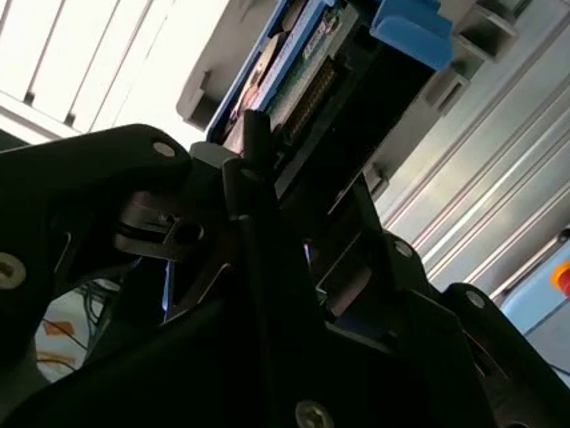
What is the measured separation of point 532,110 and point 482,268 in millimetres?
178

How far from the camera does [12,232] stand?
0.247 ft

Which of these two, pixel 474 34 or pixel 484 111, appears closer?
pixel 474 34

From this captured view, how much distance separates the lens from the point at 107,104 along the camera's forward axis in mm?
470

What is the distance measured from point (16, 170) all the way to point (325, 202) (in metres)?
0.082

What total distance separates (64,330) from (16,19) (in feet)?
4.188

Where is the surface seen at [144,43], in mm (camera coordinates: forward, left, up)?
(441, 120, 146)

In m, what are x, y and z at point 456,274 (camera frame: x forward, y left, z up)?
(0.575, -0.183, -0.064)

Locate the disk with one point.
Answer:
(346, 70)

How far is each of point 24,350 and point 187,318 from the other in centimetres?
2.3

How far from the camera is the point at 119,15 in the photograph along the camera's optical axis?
0.428 m

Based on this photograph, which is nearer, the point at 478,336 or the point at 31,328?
the point at 31,328

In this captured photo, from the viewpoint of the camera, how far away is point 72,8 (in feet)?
1.394

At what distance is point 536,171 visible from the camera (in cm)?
51.1

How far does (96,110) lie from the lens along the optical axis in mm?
473

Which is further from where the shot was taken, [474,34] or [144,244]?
[474,34]

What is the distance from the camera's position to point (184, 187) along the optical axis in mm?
112

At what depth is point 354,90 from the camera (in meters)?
0.130
